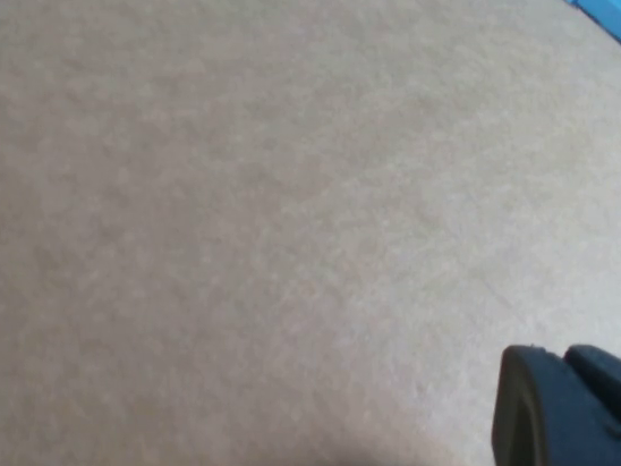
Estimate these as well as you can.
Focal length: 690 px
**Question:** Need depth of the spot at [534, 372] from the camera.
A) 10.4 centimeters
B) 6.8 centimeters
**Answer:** A) 10.4 centimeters

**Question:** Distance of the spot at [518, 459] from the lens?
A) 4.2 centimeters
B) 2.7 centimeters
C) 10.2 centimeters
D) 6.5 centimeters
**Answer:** C) 10.2 centimeters

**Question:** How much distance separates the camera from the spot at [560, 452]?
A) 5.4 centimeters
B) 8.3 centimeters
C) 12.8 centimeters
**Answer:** B) 8.3 centimeters

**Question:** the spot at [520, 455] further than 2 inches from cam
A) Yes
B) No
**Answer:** A) Yes

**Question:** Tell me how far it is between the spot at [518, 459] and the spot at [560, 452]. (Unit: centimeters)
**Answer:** 2.0 centimeters.

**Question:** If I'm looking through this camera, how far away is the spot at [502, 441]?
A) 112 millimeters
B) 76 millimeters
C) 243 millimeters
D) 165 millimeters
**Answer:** A) 112 millimeters

